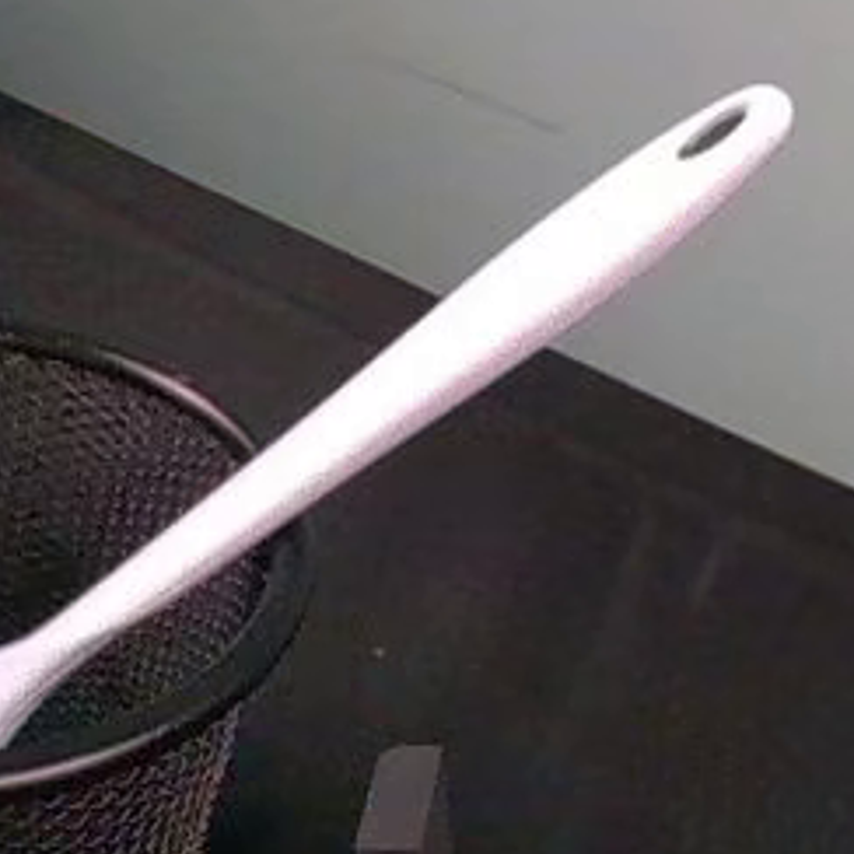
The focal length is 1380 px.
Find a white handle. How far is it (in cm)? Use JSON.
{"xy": [649, 204], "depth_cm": 18.5}
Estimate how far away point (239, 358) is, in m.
0.396
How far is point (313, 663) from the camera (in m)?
0.317
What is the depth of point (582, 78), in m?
0.737
